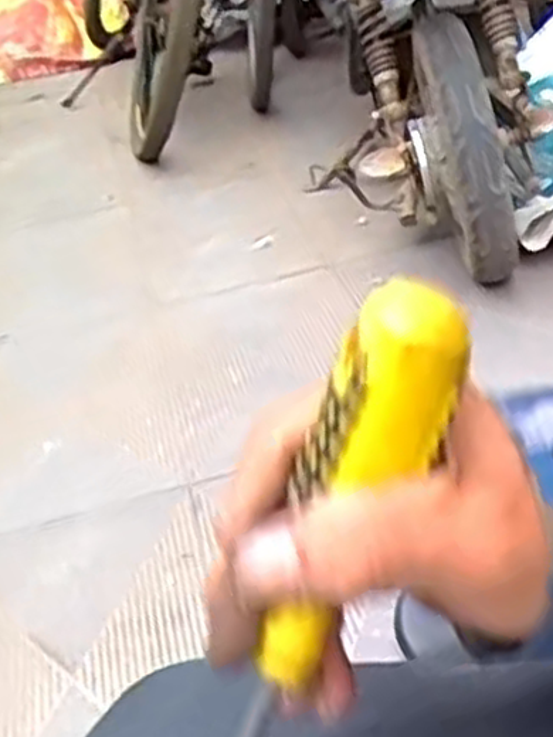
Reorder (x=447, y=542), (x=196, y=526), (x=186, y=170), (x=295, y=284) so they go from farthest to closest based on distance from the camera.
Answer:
(x=186, y=170) → (x=295, y=284) → (x=196, y=526) → (x=447, y=542)

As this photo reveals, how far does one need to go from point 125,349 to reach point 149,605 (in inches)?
22.14

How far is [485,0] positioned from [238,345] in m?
0.628

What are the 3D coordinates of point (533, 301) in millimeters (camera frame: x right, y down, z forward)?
(376, -99, 1412)

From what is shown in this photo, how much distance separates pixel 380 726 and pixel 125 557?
80.6 centimetres

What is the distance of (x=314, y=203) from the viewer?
1.865 meters

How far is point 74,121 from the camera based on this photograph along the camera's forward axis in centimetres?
260.6

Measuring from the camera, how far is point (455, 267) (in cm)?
176.5

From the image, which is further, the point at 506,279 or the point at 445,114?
the point at 506,279

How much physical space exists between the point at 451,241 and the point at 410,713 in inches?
57.20

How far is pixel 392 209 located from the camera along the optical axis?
66.14 inches

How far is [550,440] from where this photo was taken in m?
0.251

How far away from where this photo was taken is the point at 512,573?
8.89 inches

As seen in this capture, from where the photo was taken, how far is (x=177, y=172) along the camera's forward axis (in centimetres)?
218.1

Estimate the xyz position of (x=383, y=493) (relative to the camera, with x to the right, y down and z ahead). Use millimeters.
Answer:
(25, 29, 226)

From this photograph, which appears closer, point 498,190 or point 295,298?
point 498,190

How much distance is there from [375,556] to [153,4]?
7.554 ft

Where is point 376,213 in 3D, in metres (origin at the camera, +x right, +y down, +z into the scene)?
(0.173, -0.268, 1.689)

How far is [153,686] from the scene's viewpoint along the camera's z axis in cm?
35.9

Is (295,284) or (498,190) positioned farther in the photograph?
(295,284)

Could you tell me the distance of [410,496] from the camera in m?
0.226

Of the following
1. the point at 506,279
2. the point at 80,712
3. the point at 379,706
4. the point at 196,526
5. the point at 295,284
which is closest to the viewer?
the point at 379,706

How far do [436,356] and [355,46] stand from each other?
151.7 cm
